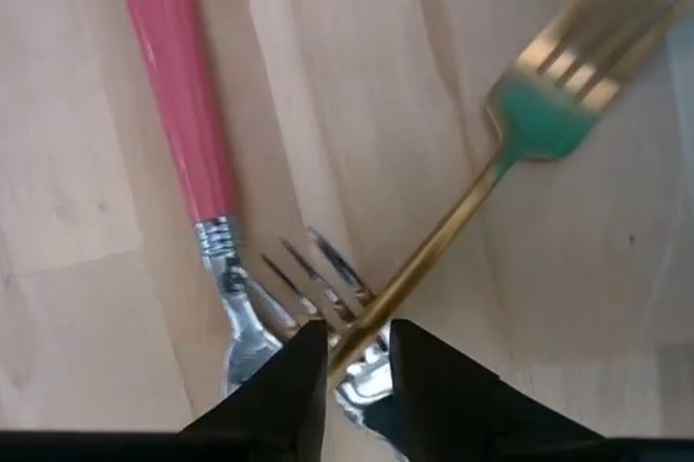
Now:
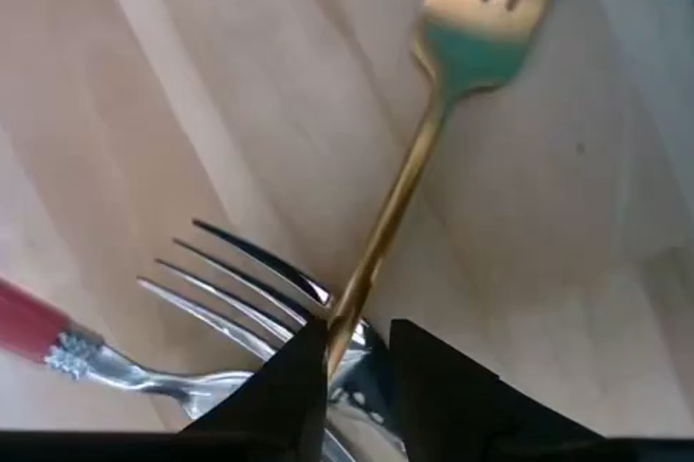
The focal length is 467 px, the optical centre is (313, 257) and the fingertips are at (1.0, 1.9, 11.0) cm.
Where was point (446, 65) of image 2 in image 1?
[512, 129]
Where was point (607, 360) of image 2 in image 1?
[610, 423]
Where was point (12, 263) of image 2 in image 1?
[80, 221]
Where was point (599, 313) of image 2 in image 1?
[613, 382]
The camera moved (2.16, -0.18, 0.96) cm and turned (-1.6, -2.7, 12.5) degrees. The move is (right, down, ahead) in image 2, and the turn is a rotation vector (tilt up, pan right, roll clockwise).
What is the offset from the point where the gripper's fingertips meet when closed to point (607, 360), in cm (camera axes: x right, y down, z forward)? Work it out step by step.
In image 1: (610, 423)
Lens distortion: small
Corrected for the turn = (610, 423) rotated by (1.6, 2.7, -12.5) degrees = (668, 342)
Parallax in x = 668 - 607 = 61 px
Pixels from centre = 668 - 313 = 355 px
Depth = (focal length · move right - pixels from centre · move ahead) / parallax = (467 · 2.16 - 355 · 0.96) / 61 = (1008.72 - 340.8) / 61 = 667.92 / 61 = 10.9 cm
Right of the camera = (x - centre x) · depth / focal length = (607 - 313) · 10.9 / 467 = 6.9 cm
Down from the camera = (y - centre y) · depth / focal length = (360 - 257) · 10.9 / 467 = 2.4 cm
Offset = (right, down, depth) - fingertips = (6.9, 2.4, 10.9) - (1.0, 1.9, 11.0) = (5.9, 0.5, -0.1) cm
If I closed now, would that point be between the fingertips? no
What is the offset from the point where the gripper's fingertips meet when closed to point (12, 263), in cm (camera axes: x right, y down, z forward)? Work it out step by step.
In image 1: (80, 221)
Lens distortion: small
Corrected for the turn = (80, 221) rotated by (1.6, 2.7, -12.5) degrees = (103, 257)
Parallax in x = 103 - 12 = 91 px
Pixels from centre = 103 - 313 = -210 px
Depth = (focal length · move right - pixels from centre · move ahead) / parallax = (467 · 2.16 - (-210) · 0.96) / 91 = (1008.72 - (-201.6)) / 91 = 1210.32 / 91 = 13.3 cm
Right of the camera = (x - centre x) · depth / focal length = (12 - 313) · 13.3 / 467 = -8.6 cm
Down from the camera = (y - centre y) · depth / focal length = (263 - 257) · 13.3 / 467 = 0.2 cm
Offset = (right, down, depth) - fingertips = (-8.6, 0.2, 13.3) - (1.0, 1.9, 11.0) = (-9.6, -1.7, 2.3) cm
If I closed now, would that point be between the fingertips? no
